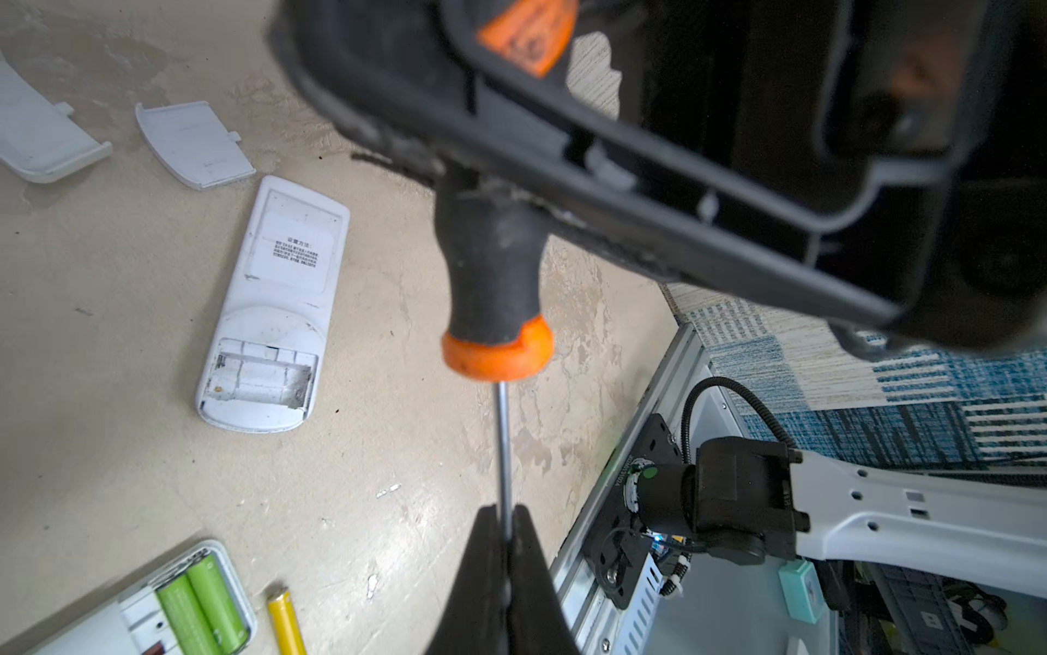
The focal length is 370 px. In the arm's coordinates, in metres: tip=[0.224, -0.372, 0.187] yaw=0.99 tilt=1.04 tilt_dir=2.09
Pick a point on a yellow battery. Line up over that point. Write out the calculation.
Yellow battery: pixel (281, 610)
Where the gripper would land: (323, 506)
Gap right in the picture ≈ -0.014 m
Gap up in the picture ≈ -0.045 m
Picture right, in the arm's axes = (cos(yaw), sin(yaw)) = (cos(0.99), sin(0.99)) = (0.549, 0.836)
Picture up, in the arm's axes = (-sin(yaw), cos(yaw)) = (-0.836, 0.549)
Move = gap right * picture right + gap up * picture up = -0.014 * (0.549, 0.836) + (-0.045) * (-0.836, 0.549) = (0.030, -0.036) m
New position = tip + move = (0.224, -0.372) + (0.030, -0.036) = (0.254, -0.408) m
Length of the move = sqrt(0.030^2 + (-0.036)^2) = 0.047 m
Lined up before the move (within 0.02 m)? 0.047 >= 0.02, so no
